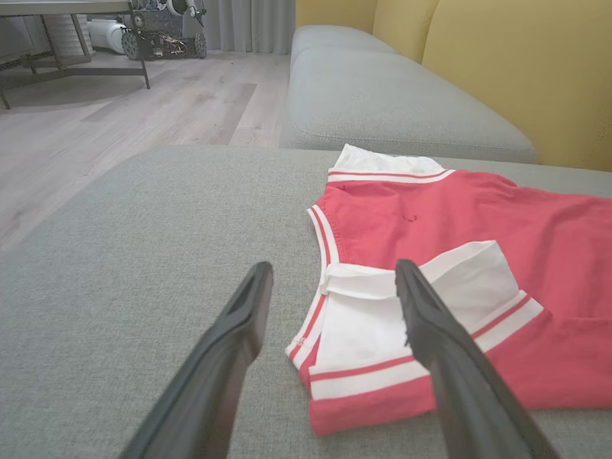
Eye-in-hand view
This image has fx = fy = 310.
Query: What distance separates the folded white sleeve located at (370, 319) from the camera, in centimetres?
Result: 20
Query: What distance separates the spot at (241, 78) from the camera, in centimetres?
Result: 241
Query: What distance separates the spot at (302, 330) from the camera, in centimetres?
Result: 20
